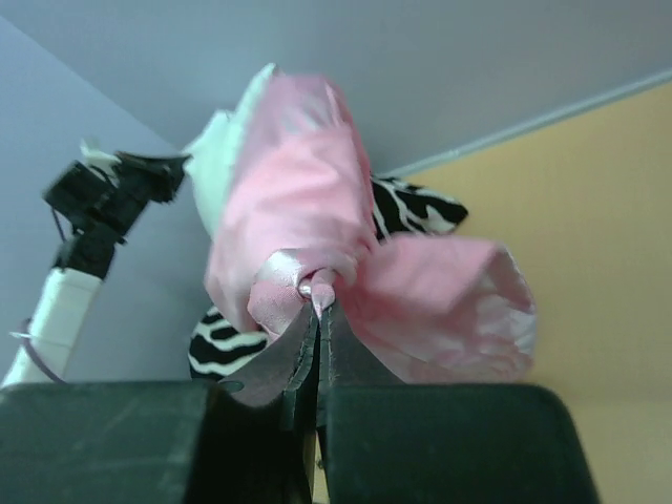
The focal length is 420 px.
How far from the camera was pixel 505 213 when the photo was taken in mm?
744

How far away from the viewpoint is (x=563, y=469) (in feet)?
0.10

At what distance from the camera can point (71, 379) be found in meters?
0.82

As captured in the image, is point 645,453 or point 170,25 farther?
point 170,25

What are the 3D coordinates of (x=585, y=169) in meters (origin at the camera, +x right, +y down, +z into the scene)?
(0.414, -0.143, 0.689)

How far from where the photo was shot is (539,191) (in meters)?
0.72

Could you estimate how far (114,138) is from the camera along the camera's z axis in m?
0.99

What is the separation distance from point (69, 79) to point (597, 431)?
1.20 m

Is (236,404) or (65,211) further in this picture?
(65,211)

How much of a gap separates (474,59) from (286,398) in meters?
0.82

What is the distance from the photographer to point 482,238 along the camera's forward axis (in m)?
0.75

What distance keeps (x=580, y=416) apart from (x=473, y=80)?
600 mm

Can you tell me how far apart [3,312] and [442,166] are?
91.0 cm

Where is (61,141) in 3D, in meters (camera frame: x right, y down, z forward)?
(-0.602, -0.247, 0.893)

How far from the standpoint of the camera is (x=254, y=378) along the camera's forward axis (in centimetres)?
7.9

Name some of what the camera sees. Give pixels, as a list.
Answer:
- pink fabric [315,210]
- pillow [226,147]

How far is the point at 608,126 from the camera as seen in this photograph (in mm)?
703

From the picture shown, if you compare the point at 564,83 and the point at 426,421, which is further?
the point at 564,83
